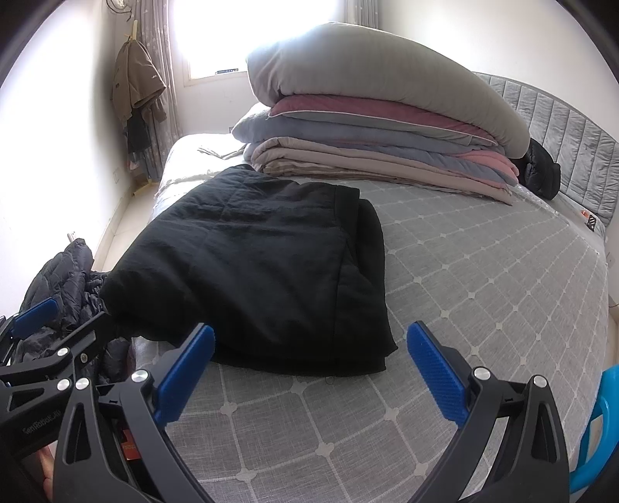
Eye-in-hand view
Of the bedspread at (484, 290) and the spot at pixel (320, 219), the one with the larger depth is the bedspread at (484, 290).
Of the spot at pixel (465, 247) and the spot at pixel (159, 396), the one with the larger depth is the spot at pixel (465, 247).
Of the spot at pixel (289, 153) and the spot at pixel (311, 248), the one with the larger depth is the spot at pixel (289, 153).
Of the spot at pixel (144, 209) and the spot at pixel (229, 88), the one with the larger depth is the spot at pixel (229, 88).
